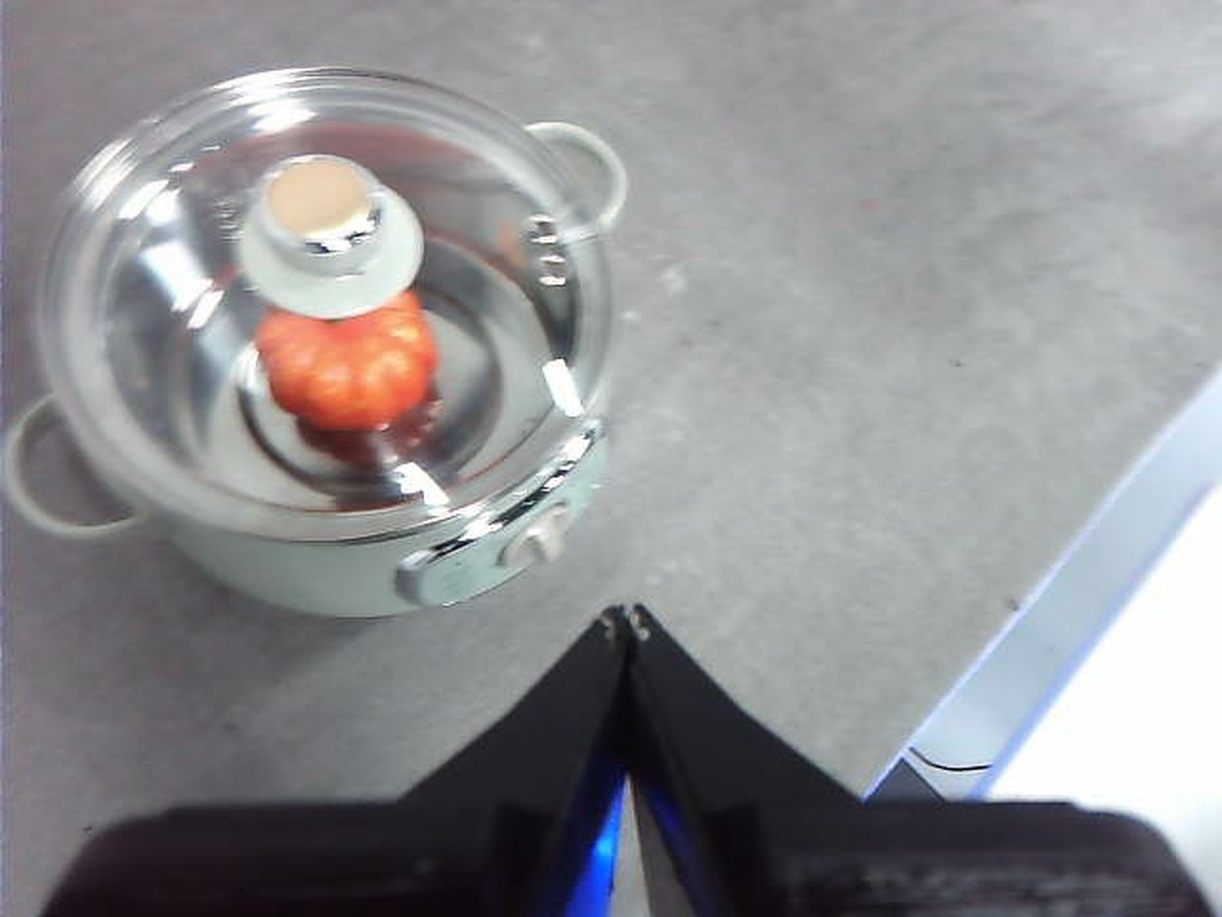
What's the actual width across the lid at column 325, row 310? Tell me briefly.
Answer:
About 242mm across.
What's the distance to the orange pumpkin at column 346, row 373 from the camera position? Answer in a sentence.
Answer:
The depth is 386mm.
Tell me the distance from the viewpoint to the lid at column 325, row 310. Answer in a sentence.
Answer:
Its depth is about 349mm.
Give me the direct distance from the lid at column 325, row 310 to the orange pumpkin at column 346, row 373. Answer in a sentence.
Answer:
They're about 43mm apart.
